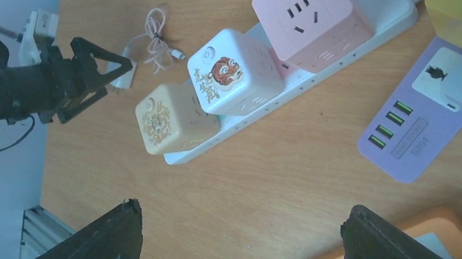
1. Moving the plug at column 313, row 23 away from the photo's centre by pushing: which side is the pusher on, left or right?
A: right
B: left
B
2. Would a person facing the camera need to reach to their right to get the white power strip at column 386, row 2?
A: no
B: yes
A
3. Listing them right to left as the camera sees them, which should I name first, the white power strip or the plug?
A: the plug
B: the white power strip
B
